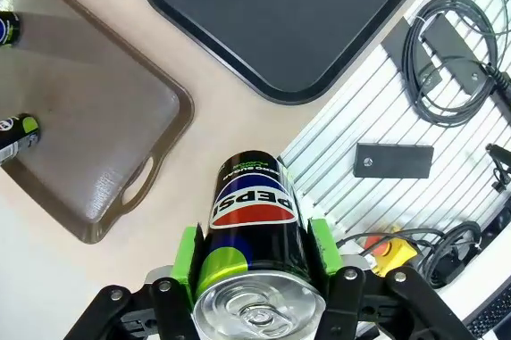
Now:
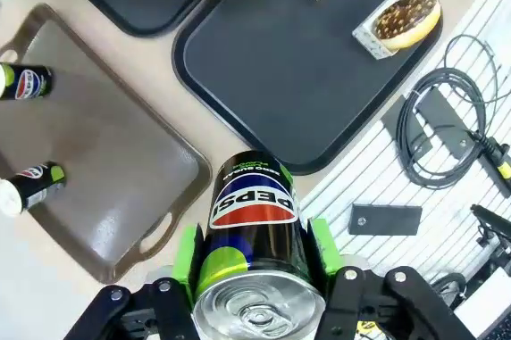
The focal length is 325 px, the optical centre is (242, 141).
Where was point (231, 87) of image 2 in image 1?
[211, 9]
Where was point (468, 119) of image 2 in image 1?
[478, 51]
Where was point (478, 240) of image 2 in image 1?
[493, 185]
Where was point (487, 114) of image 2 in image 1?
[498, 47]
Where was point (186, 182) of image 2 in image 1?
[167, 120]
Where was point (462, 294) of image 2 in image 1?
[477, 244]
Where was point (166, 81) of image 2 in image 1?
[139, 9]
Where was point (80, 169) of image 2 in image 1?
[56, 118]
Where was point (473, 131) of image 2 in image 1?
[485, 64]
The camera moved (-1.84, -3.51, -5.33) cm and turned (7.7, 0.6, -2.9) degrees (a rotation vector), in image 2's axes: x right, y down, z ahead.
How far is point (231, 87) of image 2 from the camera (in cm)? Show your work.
In image 1: (211, 9)
Lens distortion: too large to triangulate
Depth ≈ 42.1 cm
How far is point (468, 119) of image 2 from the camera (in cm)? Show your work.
In image 1: (478, 51)
Lens distortion: too large to triangulate
Depth ≈ 54.6 cm
